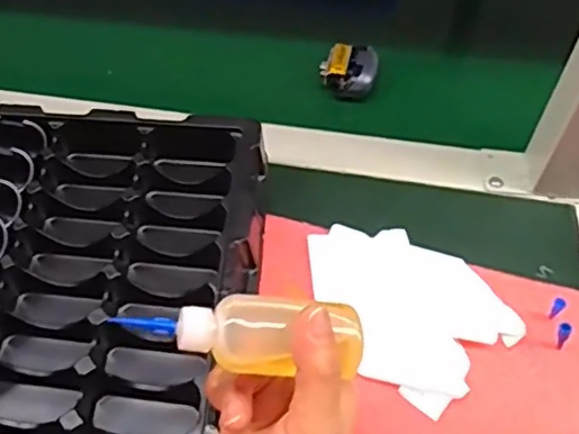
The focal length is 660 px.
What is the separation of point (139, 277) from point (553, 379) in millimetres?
263

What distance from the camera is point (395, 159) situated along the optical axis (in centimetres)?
53.7

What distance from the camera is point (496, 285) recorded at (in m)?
0.473

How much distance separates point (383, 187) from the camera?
20.47 inches

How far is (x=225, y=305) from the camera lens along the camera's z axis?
33.0 cm

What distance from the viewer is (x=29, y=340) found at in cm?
43.4

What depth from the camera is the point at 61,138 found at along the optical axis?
0.497m

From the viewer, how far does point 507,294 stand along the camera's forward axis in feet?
1.541

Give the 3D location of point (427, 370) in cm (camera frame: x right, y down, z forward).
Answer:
(8.0, 9.0, 43.6)

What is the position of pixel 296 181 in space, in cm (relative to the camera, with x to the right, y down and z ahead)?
(0.3, -2.9, 52.0)

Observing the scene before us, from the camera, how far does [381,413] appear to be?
42.2 centimetres

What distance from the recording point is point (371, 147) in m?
0.543

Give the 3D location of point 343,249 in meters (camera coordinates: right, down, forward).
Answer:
(0.035, 0.020, 0.479)

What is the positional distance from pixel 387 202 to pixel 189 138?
0.506 ft
